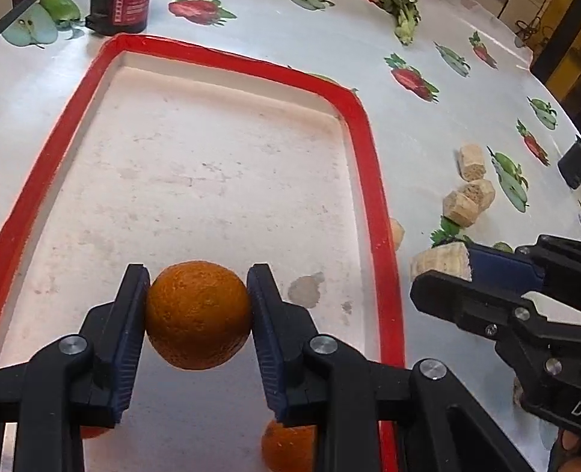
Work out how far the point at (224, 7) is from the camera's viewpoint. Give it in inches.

Roughly 14.1 inches.

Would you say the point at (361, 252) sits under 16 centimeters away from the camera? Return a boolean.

False

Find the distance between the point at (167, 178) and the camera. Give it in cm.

It's about 21.6 centimeters away.

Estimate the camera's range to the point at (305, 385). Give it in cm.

About 8.1 centimeters.

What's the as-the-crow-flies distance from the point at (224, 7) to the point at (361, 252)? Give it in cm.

31.3 centimeters

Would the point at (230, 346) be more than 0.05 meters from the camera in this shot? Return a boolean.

True

